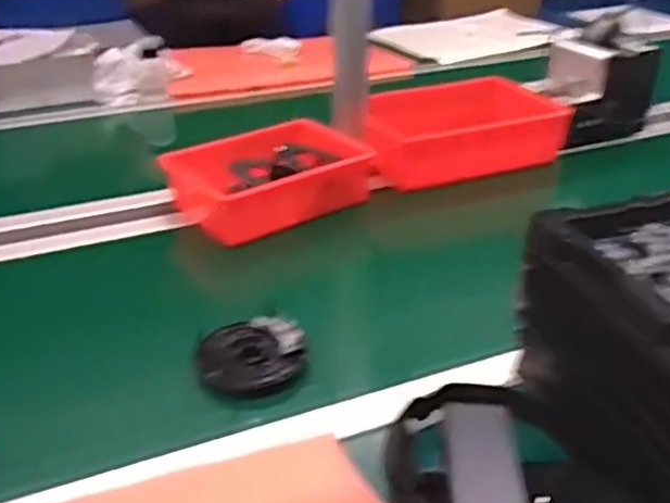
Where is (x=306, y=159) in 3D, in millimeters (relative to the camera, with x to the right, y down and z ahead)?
(-40, -130, 1014)

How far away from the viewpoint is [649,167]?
1.194 metres

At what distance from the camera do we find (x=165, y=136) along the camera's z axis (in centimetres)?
144.4

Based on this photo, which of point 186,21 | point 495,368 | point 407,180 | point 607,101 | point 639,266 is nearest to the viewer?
point 639,266

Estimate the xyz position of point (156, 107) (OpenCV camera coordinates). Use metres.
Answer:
(-0.355, -0.288, 1.435)

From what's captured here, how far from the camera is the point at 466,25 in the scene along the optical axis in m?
2.041

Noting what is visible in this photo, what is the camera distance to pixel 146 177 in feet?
4.758

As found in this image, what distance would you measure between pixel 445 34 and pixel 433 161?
1054 mm

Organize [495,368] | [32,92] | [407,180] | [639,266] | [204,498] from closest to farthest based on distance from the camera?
1. [204,498]
2. [639,266]
3. [495,368]
4. [407,180]
5. [32,92]

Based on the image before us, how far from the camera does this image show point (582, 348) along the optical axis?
57.0 cm

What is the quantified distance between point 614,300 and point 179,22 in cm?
143.5

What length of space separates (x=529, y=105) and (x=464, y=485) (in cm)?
78.2

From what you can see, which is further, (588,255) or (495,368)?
(495,368)

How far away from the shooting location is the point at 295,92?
145.7 cm

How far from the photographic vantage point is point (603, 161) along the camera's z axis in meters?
1.194

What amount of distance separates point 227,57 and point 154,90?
0.264 meters

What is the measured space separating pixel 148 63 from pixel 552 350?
41.14 inches

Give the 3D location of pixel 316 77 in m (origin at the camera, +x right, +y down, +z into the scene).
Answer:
(-0.038, -0.356, 1.475)

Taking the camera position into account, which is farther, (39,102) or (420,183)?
(39,102)

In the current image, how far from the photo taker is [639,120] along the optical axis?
1.177 metres

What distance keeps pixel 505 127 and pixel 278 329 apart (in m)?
0.541

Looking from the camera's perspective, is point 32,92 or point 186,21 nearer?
point 32,92

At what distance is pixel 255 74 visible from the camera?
1560 mm
